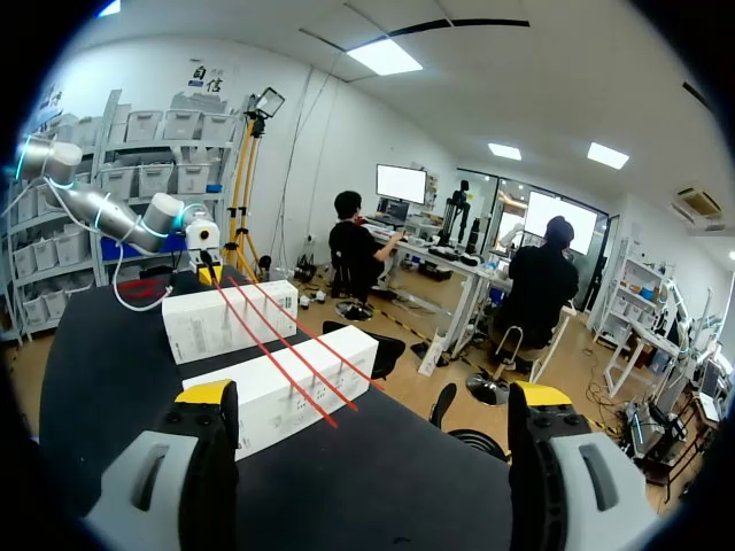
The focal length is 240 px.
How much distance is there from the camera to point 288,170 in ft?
8.042

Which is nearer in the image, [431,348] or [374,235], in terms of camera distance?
[431,348]

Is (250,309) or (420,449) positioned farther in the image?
(250,309)

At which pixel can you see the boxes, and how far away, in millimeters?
(287, 385), 245 millimeters

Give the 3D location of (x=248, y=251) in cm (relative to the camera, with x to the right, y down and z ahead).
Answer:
(-139.5, -32.3, 243.7)

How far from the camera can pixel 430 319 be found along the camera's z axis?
2.472 metres

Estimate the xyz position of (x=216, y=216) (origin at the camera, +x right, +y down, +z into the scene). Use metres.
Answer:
(-1.514, -0.622, 1.919)

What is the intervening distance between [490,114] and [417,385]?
3399mm

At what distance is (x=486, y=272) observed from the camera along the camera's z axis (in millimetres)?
1609

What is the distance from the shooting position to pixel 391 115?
3.239 m

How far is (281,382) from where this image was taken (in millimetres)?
245

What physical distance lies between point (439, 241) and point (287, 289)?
6.232 feet

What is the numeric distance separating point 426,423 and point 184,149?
2051mm

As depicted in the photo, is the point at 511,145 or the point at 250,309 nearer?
the point at 250,309

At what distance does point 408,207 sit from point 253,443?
2529 mm

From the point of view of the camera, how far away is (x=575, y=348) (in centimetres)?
231.8

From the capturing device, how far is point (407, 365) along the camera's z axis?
171.5 cm

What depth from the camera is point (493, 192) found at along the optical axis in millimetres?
5154
